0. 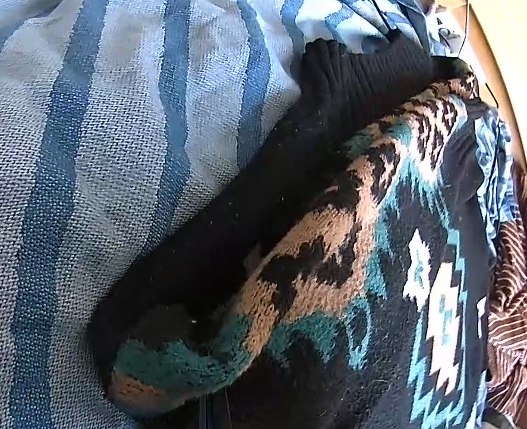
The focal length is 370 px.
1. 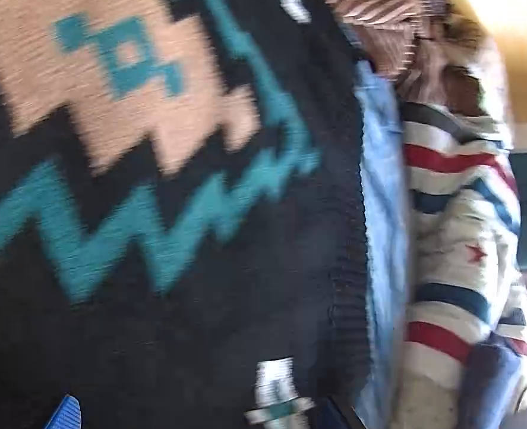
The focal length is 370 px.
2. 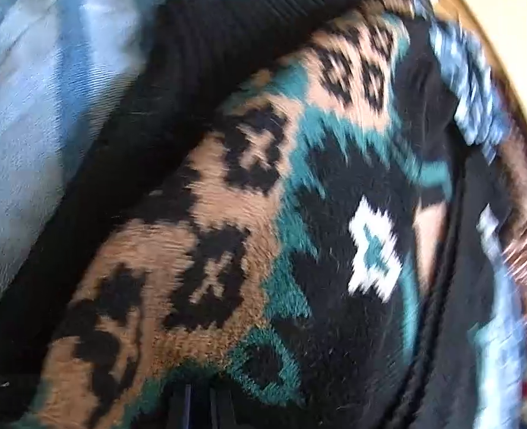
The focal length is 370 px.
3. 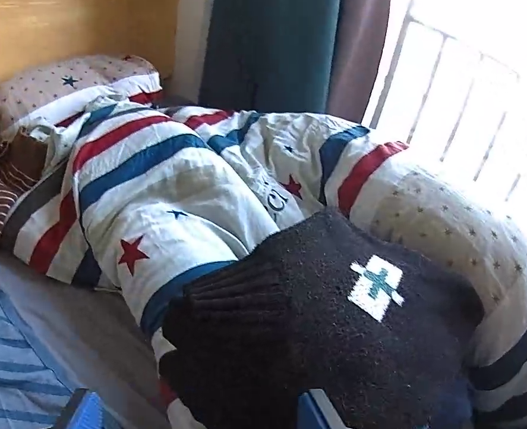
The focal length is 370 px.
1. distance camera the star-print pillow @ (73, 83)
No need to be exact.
0.67 metres.
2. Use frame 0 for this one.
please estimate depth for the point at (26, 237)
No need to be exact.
0.08 metres.
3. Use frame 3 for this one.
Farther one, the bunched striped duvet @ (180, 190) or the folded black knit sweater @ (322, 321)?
The bunched striped duvet.
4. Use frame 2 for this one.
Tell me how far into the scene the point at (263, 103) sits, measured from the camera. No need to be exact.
0.15 metres.
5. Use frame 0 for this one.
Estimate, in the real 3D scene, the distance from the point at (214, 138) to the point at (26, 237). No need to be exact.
0.08 metres.
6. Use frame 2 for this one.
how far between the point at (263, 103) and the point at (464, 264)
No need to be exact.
0.28 metres.
